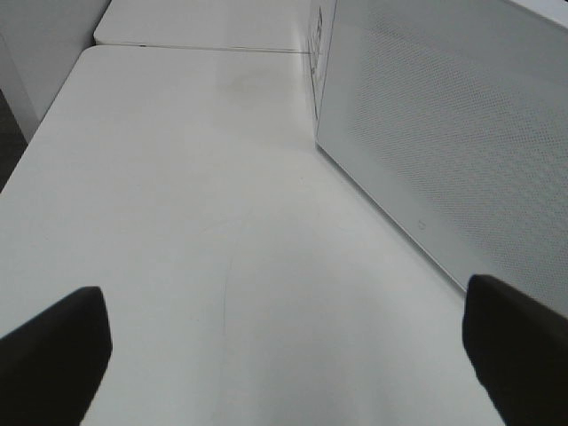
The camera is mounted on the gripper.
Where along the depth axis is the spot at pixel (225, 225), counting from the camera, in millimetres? ~451mm
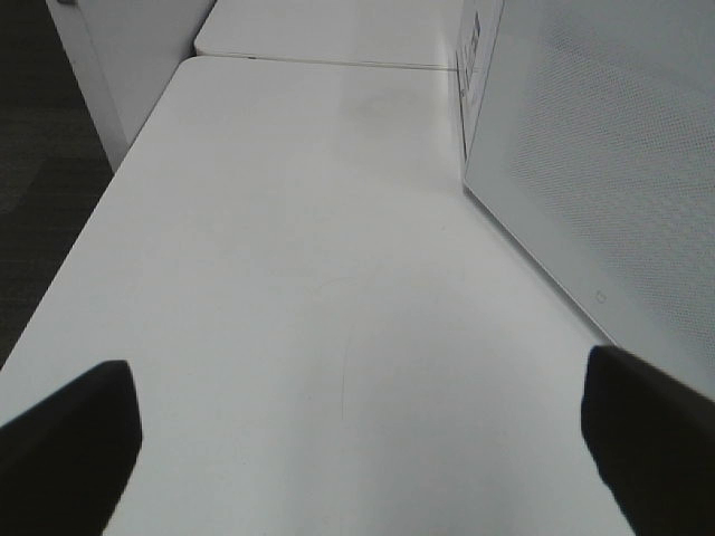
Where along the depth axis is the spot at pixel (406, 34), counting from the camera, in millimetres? ~762mm
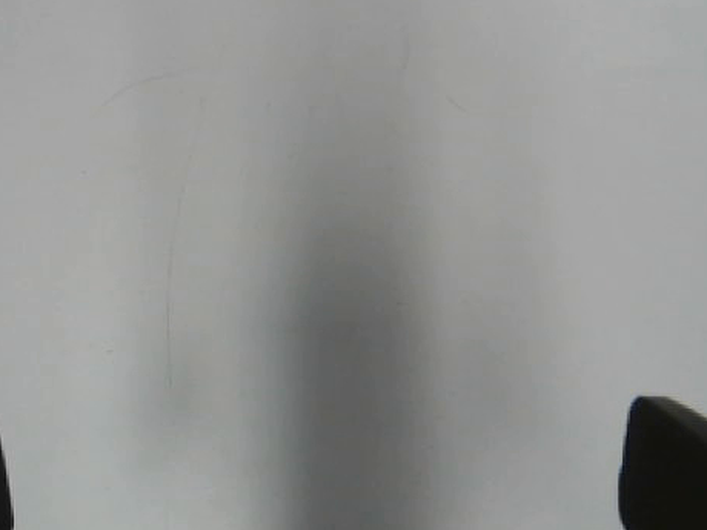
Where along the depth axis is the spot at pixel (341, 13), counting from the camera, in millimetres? ~324mm
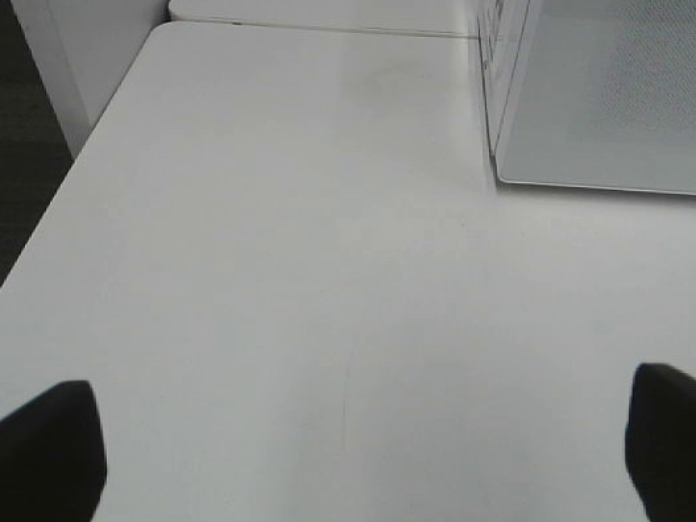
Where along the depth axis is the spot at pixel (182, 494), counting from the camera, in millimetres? ~366mm
